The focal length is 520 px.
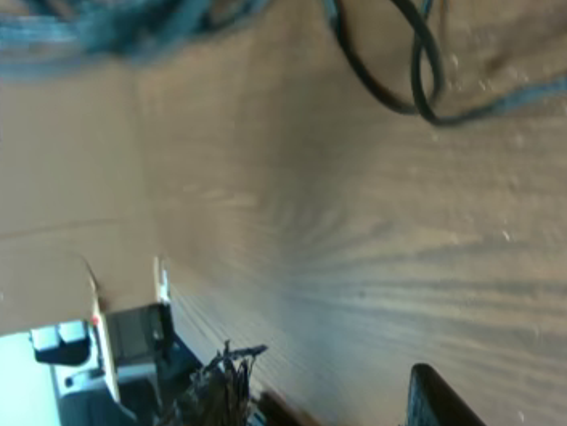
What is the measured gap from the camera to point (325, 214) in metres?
0.361

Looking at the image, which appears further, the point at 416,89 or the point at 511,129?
the point at 416,89

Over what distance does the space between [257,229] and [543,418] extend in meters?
0.306

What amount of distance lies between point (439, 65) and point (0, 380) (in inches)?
164.04

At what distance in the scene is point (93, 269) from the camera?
862 mm

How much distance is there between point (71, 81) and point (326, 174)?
2.057ft

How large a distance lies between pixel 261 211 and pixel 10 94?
1.754 ft

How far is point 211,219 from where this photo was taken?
60.8 cm

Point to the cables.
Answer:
(421,79)

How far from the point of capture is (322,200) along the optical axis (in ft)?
1.187

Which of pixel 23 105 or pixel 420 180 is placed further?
pixel 23 105

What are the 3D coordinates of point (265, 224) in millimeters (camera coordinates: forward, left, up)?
(462, 14, -10)

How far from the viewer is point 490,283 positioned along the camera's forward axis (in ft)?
0.754

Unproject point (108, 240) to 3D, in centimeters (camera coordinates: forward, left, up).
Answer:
(86.9, 27.8, -4.3)

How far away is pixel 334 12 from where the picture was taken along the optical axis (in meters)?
0.307

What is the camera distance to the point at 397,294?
298mm

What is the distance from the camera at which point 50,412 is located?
386.2 centimetres

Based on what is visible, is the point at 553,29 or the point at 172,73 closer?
the point at 553,29
